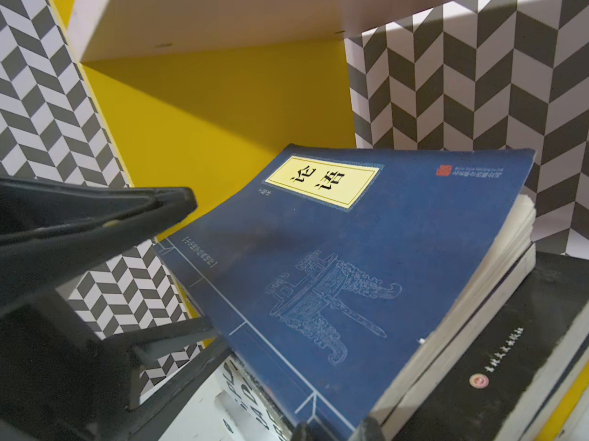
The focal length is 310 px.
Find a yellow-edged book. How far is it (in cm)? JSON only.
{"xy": [543, 428], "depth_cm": 13.1}
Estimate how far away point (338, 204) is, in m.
0.172
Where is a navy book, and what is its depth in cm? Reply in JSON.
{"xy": [355, 261], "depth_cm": 13.8}
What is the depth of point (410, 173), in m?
0.168
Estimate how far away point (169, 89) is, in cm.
19.2
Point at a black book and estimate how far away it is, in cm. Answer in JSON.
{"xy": [495, 358], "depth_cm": 12.3}
